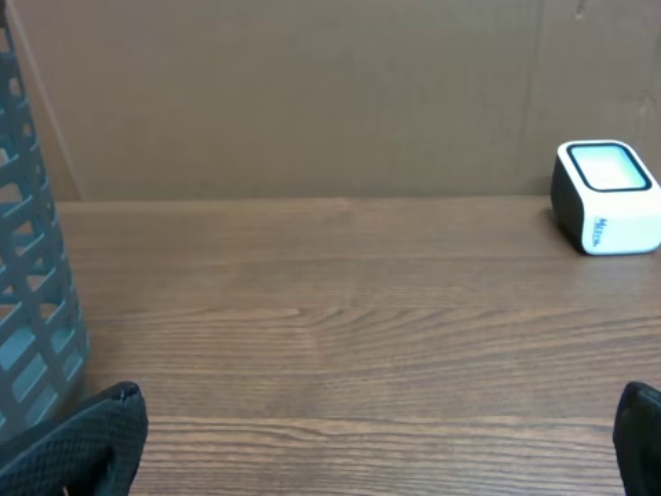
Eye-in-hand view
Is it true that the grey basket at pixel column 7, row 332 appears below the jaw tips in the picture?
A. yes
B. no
B
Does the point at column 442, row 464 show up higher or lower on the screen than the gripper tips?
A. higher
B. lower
B
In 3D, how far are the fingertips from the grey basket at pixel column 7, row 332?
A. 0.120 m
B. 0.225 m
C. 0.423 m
B
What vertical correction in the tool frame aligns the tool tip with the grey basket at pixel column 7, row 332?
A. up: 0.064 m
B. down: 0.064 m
B
